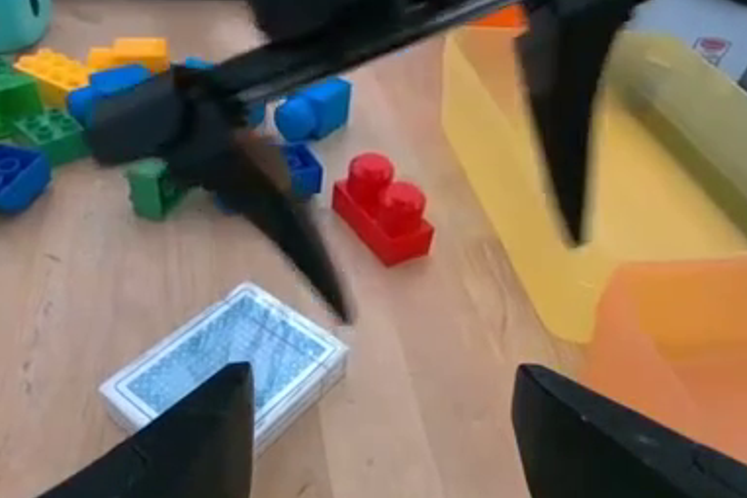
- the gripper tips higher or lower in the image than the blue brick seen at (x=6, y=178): lower
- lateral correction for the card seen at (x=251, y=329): left
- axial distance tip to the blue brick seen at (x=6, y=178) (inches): 10
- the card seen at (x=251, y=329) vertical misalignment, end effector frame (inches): 3 down
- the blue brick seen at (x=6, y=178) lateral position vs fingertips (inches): 8 to the left
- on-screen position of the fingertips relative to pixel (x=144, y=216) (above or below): below
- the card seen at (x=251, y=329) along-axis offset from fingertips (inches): 7
